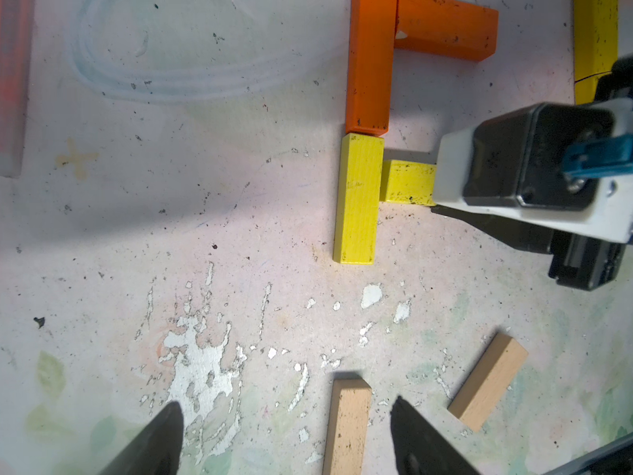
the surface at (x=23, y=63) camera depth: 13.9cm.
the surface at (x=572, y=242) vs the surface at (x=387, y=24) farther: The surface at (x=387, y=24).
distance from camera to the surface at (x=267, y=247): 19.7cm.
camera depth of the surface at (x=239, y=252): 19.1cm.
